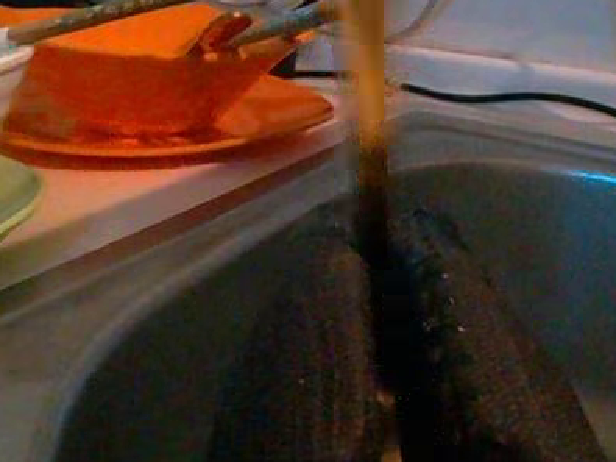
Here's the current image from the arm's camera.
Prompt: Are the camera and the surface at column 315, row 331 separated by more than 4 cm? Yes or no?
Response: Yes.

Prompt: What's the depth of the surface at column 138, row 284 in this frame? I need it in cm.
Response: Approx. 22.3 cm.

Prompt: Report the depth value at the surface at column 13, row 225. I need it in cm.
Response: Approx. 21.8 cm.

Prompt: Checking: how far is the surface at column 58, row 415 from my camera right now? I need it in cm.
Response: Approx. 17.0 cm.

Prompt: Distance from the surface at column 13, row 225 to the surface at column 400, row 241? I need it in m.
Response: Approx. 0.177 m.

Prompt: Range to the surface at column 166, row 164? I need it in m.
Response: Approx. 0.330 m.

